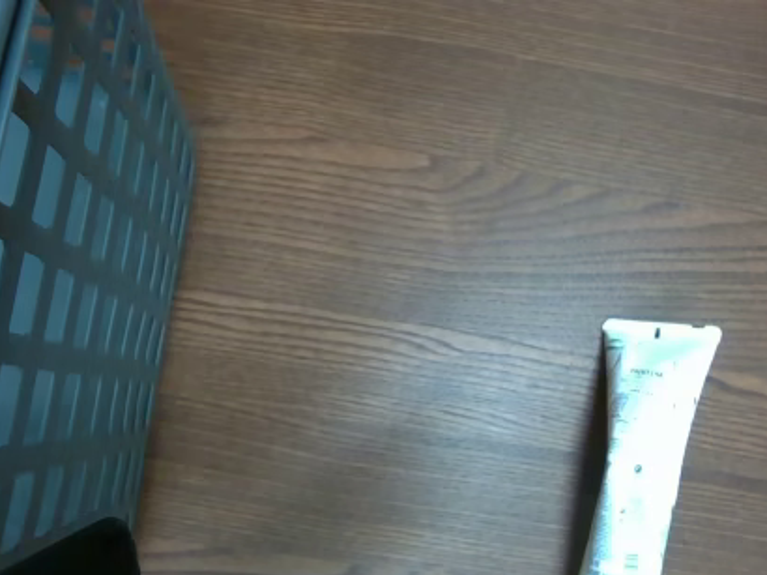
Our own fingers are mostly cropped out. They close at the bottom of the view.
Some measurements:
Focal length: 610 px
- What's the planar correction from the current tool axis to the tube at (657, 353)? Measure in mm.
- You'd move 139 millimeters right and 112 millimeters down.
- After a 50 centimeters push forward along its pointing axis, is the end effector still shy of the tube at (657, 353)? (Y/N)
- N
